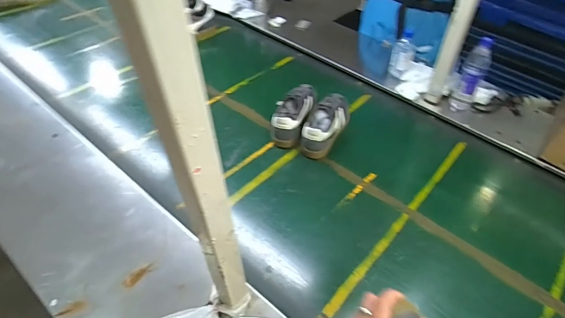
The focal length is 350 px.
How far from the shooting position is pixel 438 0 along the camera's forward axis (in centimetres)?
122.0

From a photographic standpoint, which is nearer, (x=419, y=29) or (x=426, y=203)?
(x=419, y=29)

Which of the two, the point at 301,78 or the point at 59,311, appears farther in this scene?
the point at 301,78

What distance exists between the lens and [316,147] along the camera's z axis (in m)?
0.99

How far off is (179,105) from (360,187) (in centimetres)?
68.3

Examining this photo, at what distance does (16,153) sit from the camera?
3.206 feet

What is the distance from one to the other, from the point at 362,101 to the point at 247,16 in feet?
2.24

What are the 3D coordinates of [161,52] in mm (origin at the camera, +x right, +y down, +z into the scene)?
(-92, -82, 287)

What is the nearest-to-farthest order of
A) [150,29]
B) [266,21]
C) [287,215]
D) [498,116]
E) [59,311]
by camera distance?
[150,29] → [59,311] → [287,215] → [498,116] → [266,21]

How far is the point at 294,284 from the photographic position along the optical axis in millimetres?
749

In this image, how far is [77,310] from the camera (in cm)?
70.2

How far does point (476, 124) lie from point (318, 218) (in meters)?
0.70

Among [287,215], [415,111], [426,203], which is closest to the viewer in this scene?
[287,215]

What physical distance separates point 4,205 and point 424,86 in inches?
46.59

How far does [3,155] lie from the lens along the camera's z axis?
97.3 cm

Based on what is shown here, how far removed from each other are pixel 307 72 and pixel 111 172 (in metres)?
0.71

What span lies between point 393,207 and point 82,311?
698mm

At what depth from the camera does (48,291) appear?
726 millimetres

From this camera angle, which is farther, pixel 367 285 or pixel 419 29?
pixel 419 29

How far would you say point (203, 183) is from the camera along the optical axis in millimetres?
410

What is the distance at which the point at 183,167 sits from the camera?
37.9cm

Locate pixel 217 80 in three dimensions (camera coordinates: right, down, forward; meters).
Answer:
(-0.296, -0.369, 1.707)

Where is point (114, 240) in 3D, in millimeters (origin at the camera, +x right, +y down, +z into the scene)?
(-354, 175, 800)
